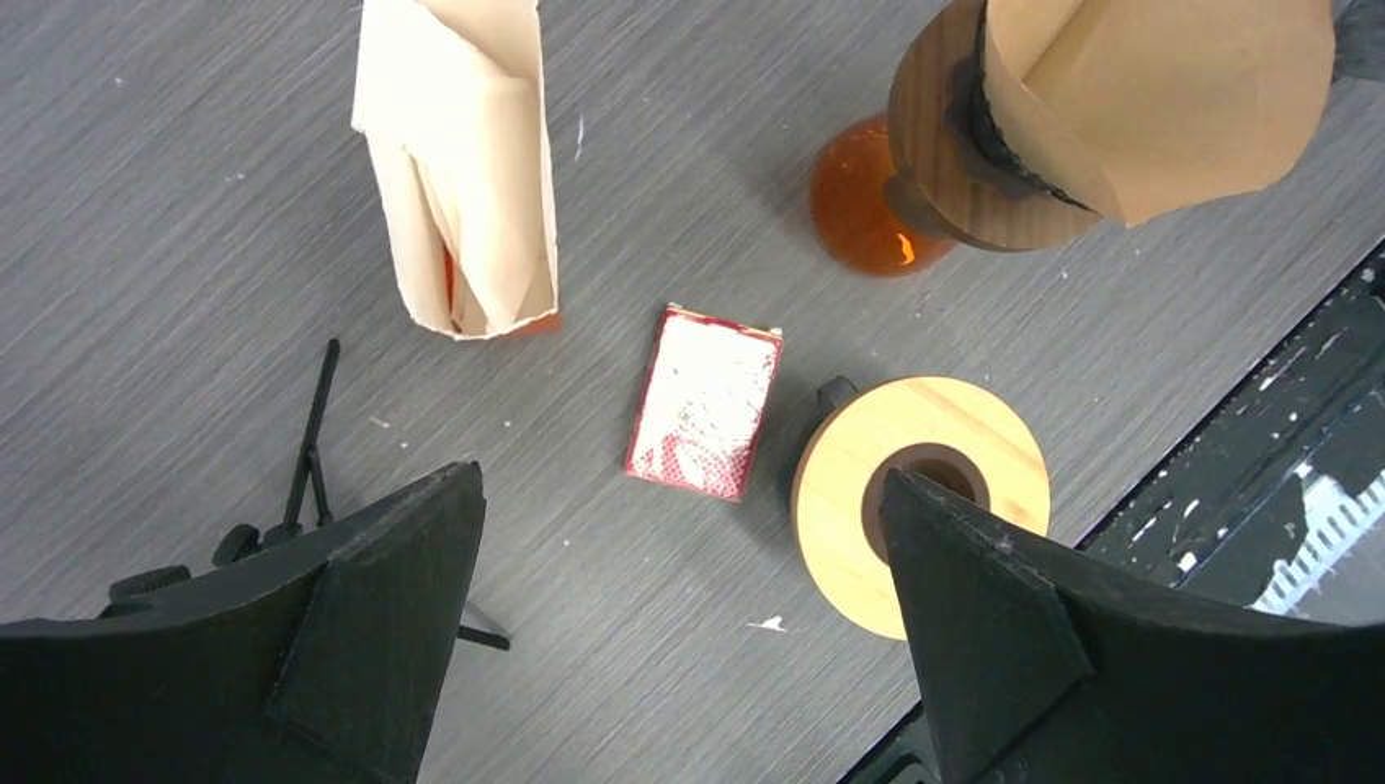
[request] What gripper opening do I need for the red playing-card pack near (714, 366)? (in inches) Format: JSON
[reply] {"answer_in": 2.5}
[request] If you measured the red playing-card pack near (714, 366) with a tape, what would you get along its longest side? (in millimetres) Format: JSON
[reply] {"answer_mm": 91}
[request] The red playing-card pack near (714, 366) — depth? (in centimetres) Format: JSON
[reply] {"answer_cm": 37.7}
